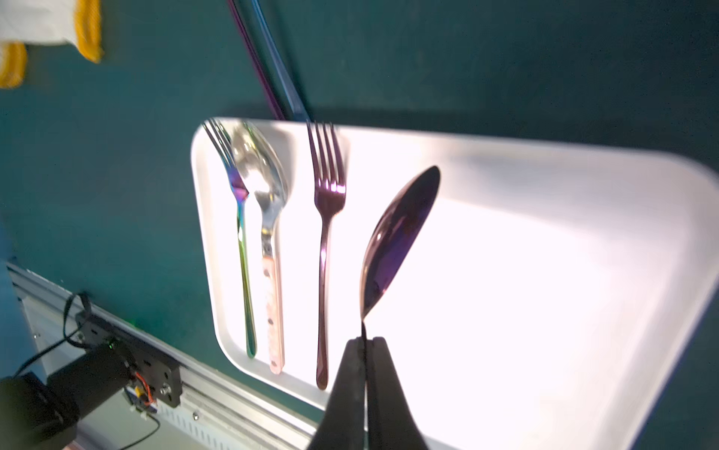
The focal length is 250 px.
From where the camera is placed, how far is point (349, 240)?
18.1 cm

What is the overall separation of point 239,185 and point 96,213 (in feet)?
0.75

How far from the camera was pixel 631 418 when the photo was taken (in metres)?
0.14

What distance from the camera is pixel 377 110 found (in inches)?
6.17

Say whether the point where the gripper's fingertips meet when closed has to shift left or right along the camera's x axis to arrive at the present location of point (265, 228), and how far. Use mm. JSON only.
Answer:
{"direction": "left", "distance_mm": 72}

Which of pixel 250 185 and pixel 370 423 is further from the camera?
pixel 250 185

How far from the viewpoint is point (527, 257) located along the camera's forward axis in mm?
145

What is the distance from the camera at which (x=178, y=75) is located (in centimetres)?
20.3

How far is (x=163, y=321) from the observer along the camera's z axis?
293 millimetres

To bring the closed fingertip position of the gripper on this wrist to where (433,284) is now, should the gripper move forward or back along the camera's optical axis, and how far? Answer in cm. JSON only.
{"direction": "forward", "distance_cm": 7.3}

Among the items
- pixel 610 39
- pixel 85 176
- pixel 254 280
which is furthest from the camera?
pixel 85 176

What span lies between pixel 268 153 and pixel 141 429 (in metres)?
0.49

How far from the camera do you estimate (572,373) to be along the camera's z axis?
15.2 cm

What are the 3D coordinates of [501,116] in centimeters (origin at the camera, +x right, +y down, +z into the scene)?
(7.8, -5.2, 13.6)

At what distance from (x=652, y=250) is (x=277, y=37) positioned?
24.1 cm

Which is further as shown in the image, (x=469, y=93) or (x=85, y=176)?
(x=85, y=176)

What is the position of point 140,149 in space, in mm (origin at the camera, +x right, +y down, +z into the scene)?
(-206, -62, 239)

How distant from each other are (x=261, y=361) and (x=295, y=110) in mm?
218

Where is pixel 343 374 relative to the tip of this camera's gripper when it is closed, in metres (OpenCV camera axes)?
(-0.005, -0.008, -0.020)

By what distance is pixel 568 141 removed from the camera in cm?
12.8

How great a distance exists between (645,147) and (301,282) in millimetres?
217

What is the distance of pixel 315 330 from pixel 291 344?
0.03 meters

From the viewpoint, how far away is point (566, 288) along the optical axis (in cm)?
14.2

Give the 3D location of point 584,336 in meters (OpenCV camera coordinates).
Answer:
(0.131, 0.063, 0.145)

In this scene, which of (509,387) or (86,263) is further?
(86,263)

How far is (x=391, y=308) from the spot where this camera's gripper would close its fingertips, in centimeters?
9.2

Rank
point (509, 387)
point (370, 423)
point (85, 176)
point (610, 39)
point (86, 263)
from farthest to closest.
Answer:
point (86, 263) > point (85, 176) > point (509, 387) > point (610, 39) > point (370, 423)
